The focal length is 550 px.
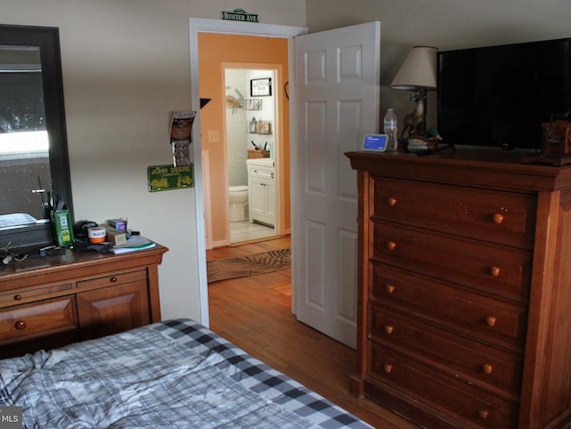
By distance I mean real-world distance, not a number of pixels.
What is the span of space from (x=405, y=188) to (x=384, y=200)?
151mm

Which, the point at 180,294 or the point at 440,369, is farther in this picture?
the point at 180,294

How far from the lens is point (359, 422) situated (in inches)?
62.4

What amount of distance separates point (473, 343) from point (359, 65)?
173cm

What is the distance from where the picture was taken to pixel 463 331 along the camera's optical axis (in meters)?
2.47

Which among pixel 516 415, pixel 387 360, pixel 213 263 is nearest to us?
pixel 516 415

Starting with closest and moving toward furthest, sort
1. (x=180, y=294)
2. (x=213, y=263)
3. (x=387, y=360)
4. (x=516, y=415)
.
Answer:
(x=516, y=415), (x=387, y=360), (x=180, y=294), (x=213, y=263)

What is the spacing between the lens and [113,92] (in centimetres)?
314

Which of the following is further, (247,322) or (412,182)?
(247,322)

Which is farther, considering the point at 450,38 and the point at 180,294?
the point at 180,294

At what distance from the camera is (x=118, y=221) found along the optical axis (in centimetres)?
317

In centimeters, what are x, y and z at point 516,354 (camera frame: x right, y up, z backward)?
(96, -58, -232)

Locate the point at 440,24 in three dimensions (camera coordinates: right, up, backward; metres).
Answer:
(0.84, 1.03, -3.01)

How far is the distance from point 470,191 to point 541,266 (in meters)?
0.41

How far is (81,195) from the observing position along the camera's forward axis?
312 cm

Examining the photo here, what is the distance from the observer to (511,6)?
105 inches

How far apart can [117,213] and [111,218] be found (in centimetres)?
5

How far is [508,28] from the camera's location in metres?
2.69

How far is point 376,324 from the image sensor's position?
2899 millimetres

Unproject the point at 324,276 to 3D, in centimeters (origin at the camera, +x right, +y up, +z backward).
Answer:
(27, -43, -381)

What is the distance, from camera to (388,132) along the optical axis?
2956 mm

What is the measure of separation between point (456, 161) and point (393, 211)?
47 centimetres

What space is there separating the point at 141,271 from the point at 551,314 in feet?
6.40
